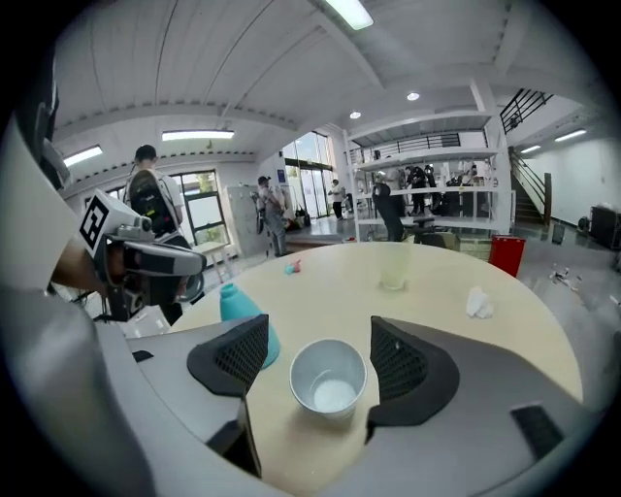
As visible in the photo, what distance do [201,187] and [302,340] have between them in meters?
4.649

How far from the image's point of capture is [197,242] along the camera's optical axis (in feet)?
10.756

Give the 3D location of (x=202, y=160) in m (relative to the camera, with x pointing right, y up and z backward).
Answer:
(-2.906, 2.186, -2.815)

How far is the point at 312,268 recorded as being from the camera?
1.828 ft

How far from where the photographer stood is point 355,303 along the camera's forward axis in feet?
1.065

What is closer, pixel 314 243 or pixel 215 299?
pixel 215 299

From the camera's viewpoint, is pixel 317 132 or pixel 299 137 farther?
pixel 317 132

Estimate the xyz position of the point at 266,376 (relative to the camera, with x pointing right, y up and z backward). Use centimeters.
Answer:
(-8.1, -20.5, -18.1)

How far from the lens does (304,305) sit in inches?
13.85

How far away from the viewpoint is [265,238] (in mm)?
4105

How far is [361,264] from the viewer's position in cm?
51.8

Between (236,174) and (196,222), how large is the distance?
1.757 metres

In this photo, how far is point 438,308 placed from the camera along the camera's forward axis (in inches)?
9.52

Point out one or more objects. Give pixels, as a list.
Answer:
- white cup (328,378)

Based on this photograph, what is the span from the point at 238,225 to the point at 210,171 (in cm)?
186.9

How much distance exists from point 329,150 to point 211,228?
20.200ft

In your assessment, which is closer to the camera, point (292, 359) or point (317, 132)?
point (292, 359)

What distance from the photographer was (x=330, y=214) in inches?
281.33
